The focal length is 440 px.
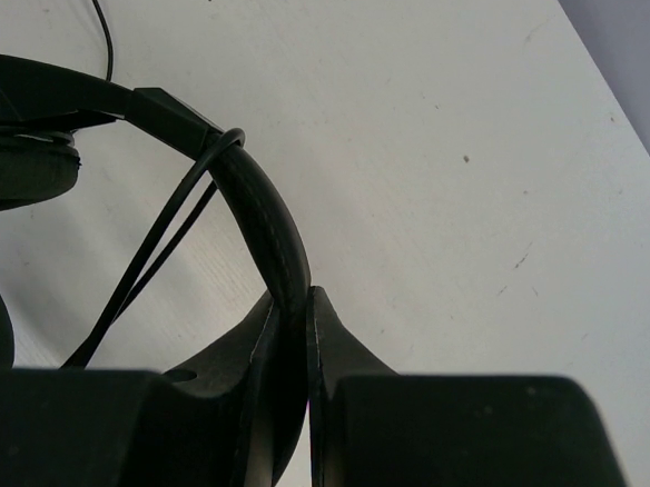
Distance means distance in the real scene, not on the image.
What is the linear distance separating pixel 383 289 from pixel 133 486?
1.121 ft

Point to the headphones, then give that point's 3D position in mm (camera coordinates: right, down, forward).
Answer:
(265, 212), at (-16, -8, 118)

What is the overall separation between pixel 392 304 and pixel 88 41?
0.310 meters

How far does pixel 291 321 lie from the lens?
11.6 cm

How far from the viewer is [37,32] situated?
0.992 ft

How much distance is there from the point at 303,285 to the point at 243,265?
0.723ft

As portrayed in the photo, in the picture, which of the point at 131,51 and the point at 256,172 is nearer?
the point at 256,172

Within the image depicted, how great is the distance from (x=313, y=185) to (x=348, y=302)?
10.1 centimetres

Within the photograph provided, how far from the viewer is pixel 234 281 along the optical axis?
0.329 m

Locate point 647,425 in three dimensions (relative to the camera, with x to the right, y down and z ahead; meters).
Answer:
(0.334, 0.189, 0.452)

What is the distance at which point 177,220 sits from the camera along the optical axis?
0.319 metres

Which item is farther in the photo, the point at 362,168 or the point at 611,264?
the point at 611,264

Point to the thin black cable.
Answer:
(143, 257)

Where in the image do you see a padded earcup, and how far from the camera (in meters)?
[15, 169], 0.123 meters

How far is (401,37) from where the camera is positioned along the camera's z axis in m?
0.404

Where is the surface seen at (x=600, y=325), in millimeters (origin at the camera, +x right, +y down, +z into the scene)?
(281, 84, 446)

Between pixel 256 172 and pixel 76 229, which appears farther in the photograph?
pixel 76 229

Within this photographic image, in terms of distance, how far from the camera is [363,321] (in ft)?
1.182

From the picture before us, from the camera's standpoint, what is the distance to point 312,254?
13.87 inches

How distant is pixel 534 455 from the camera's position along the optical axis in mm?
31
